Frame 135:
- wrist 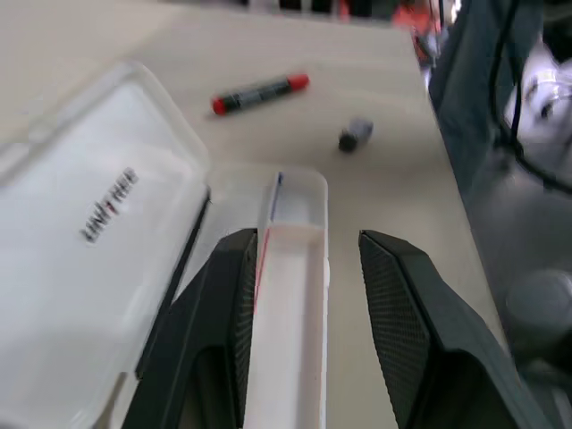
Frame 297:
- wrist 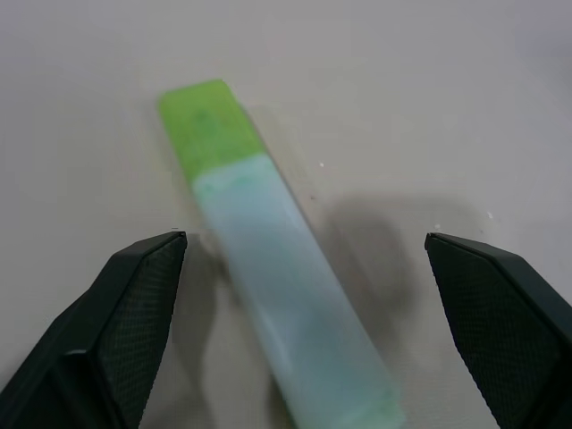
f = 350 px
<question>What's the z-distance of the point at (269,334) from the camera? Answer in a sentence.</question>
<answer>It's 79mm away.</answer>
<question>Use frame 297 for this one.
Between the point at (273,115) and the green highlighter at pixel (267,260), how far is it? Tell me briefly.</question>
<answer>60mm or so.</answer>
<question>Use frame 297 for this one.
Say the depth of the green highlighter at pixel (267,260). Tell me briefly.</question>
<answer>Maybe 91mm.</answer>
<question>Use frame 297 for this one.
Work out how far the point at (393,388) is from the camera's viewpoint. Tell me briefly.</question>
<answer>Around 92mm.</answer>
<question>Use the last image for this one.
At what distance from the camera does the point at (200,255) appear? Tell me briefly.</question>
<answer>Maybe 104mm.</answer>
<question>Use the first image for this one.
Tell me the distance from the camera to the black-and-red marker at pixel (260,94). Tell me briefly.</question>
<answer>368mm or so.</answer>
